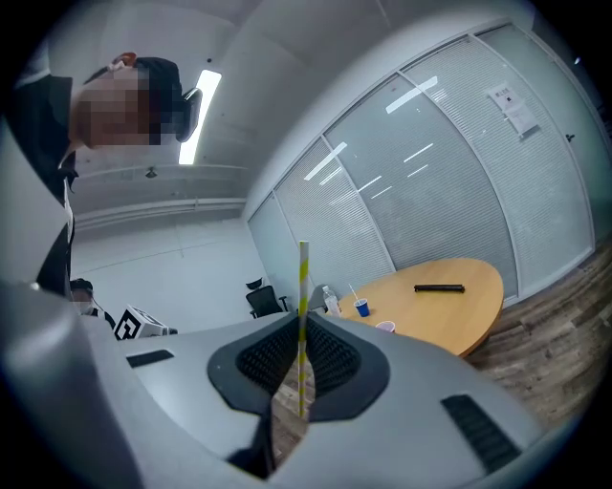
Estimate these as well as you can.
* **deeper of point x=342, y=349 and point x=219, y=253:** point x=219, y=253
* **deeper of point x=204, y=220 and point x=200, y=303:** point x=204, y=220
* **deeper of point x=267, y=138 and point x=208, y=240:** point x=208, y=240
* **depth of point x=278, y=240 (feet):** 7.8
